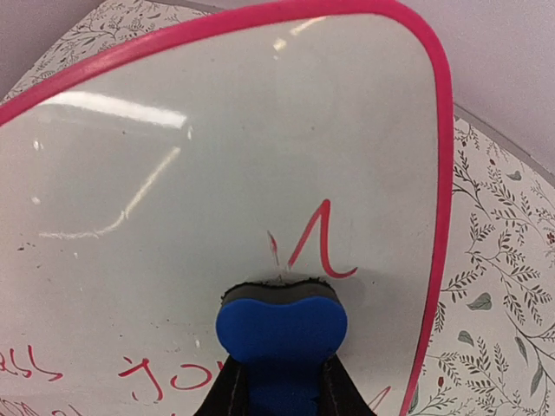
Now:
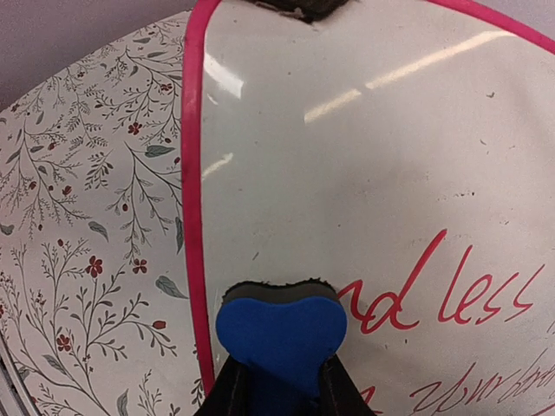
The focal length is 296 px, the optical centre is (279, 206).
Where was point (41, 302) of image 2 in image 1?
out of view
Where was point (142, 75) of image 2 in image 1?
out of view
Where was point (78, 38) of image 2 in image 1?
out of view
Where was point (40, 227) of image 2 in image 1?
out of view
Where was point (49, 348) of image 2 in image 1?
out of view
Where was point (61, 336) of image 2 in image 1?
out of view
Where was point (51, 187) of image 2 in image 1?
out of view
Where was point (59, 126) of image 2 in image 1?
out of view
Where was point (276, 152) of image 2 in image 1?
out of view
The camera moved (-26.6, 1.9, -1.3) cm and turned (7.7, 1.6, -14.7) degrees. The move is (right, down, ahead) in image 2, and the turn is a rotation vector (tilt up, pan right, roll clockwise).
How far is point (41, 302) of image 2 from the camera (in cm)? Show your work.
Match in image 1: out of view, so can't triangulate
Estimated depth ≈ 20.2 cm
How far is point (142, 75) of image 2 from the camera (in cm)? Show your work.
Match in image 1: out of view, so can't triangulate
Estimated depth ≈ 34.9 cm
